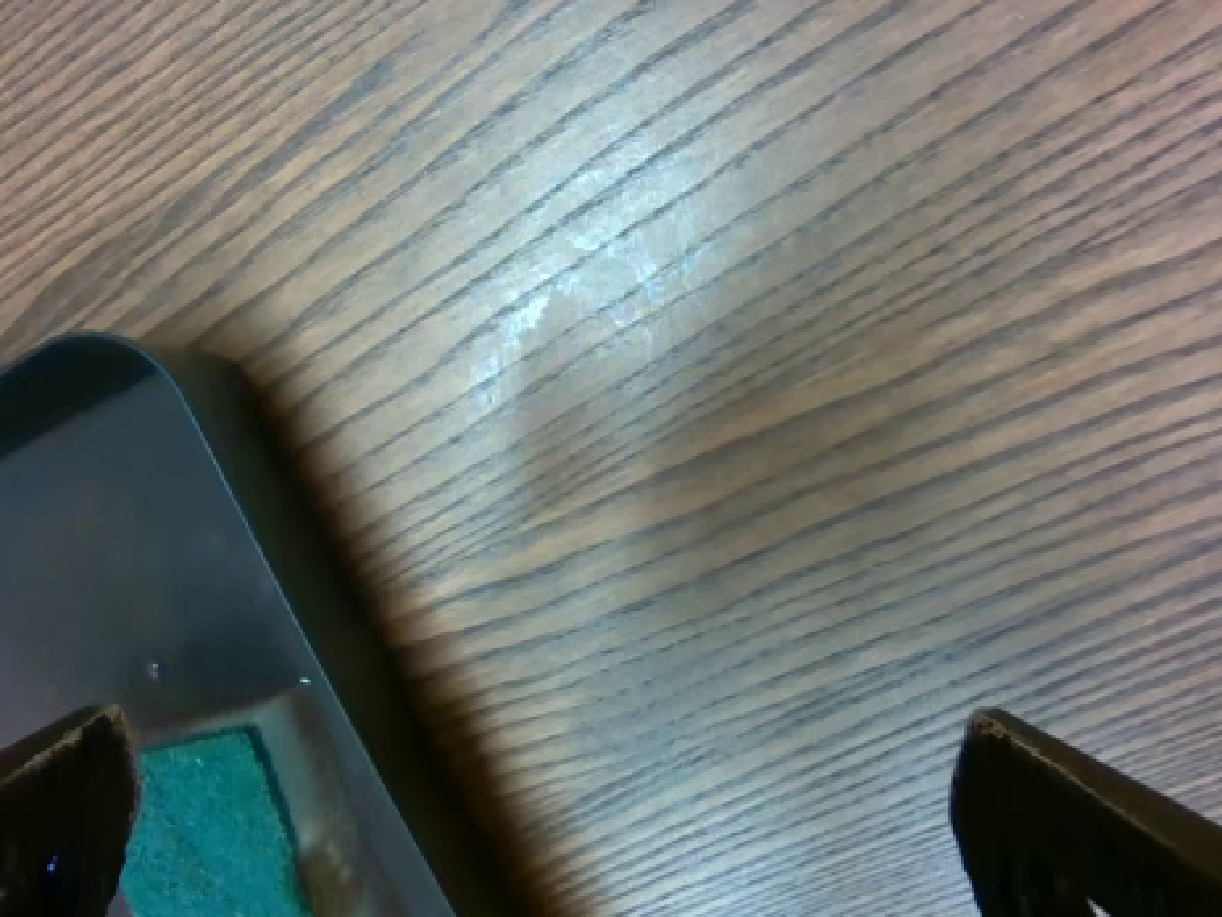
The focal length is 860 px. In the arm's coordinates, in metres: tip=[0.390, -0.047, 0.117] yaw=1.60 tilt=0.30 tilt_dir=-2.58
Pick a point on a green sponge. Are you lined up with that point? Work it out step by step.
Green sponge: at (212, 849)
Where the gripper would land: (617, 496)
Error right in the image ≈ -0.101 m
Error up in the image ≈ -0.093 m
Image right, in the arm's axes = (cos(yaw), sin(yaw)) = (cos(1.60), sin(1.60)) = (-0.029, 1.000)
Image up, in the arm's axes = (-sin(yaw), cos(yaw)) = (-1.000, -0.029)
Move = error right * image right + error up * image up = -0.101 * (-0.029, 1.000) + (-0.093) * (-1.000, -0.029) = (0.096, -0.098) m
New position = tip + move = (0.390, -0.047) + (0.096, -0.098) = (0.486, -0.145) m
Length of the move = sqrt(0.096^2 + (-0.098)^2) = 0.137 m
Lined up (within 0.02 m)? 0.137 >= 0.02, so no
